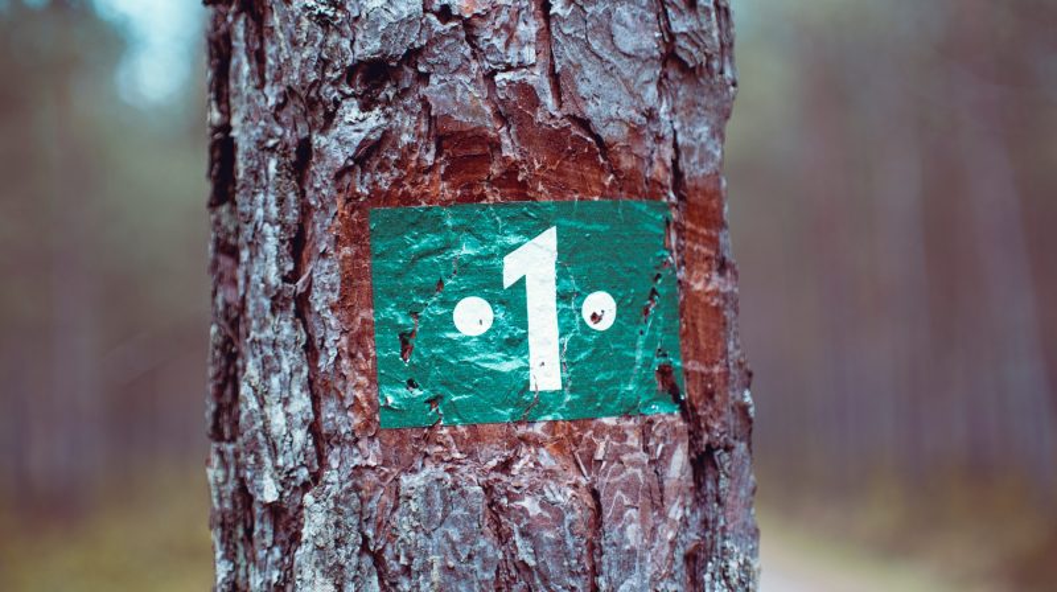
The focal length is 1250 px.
How far does the green painted rectangle lie from the point of view of this shot? Give it in centimetres. A rough figure will do.
=> 60 cm
Is the green painted rectangle more than 6.6 cm wide, edge to edge? Reply YES or NO.
=> YES
